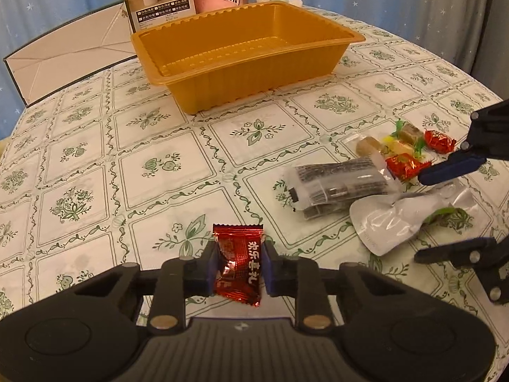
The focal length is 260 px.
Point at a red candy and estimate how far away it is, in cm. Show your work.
Position in the image: (239, 264)
Edge pixels: (237, 301), (238, 225)
Size in the image = sqrt((238 - 237)^2 + (301 - 225)^2) = 76 px
Actual size ≈ 4.5 cm
Depth = focal length * actual size / size in the image = 260 * 4.5 / 76 = 15.4 cm
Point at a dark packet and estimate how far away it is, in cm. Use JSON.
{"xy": [339, 183], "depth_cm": 17.9}
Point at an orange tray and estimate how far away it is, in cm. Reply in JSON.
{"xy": [248, 56], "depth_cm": 23.7}
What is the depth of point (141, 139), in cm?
26.7
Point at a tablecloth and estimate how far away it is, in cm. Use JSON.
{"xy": [163, 158], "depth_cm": 24.4}
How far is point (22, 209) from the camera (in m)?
0.215
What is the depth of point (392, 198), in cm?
16.9
